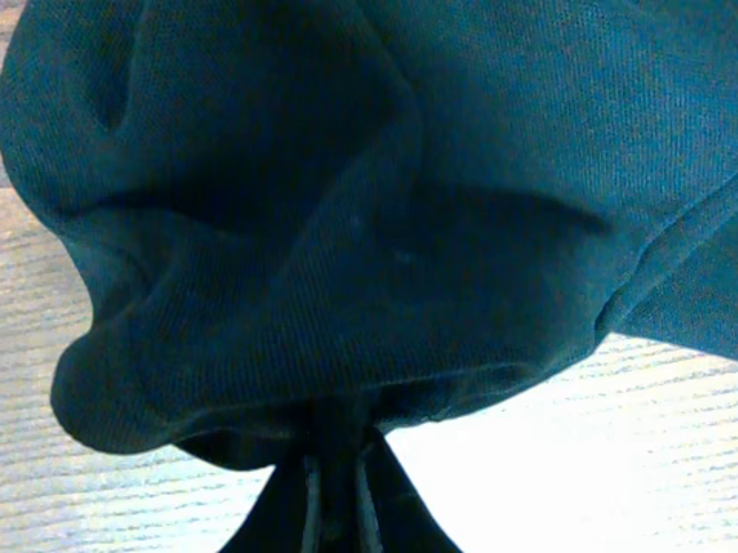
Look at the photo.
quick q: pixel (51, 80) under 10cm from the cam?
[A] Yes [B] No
[B]
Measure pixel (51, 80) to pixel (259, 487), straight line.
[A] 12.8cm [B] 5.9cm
[A]
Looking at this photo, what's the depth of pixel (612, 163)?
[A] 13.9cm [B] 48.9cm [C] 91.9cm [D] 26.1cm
[A]
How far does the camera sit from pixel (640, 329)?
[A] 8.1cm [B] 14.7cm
[B]
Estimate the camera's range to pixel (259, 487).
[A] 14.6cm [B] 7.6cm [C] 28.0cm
[A]
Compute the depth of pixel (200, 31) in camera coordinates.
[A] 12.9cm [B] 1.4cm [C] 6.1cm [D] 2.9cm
[A]
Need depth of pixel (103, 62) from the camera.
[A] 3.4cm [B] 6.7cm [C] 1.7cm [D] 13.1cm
[D]
